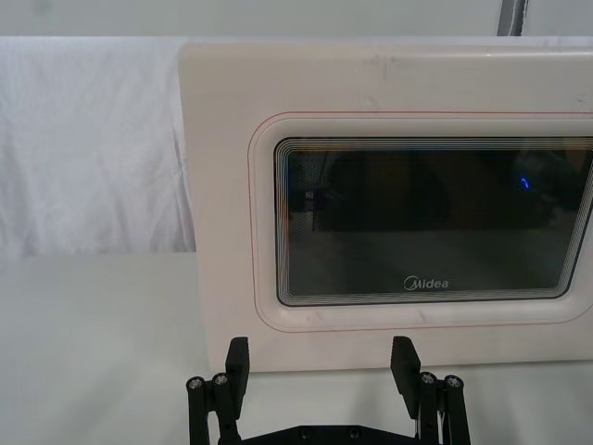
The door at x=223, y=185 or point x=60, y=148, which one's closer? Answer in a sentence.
Comparing point x=60, y=148 and the door at x=223, y=185, the smaller distance from the camera belongs to the door at x=223, y=185.
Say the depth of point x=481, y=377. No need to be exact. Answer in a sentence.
Seen from the camera, point x=481, y=377 lies at a depth of 0.30 metres.
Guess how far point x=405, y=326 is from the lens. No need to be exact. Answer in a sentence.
The z-distance from the camera to point x=405, y=326 is 0.29 metres.
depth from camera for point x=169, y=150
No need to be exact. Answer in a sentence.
The range from the camera to point x=169, y=150 is 0.57 metres.
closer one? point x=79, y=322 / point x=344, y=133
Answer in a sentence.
When point x=79, y=322 and point x=344, y=133 are compared by distance to the camera, the closer is point x=344, y=133.
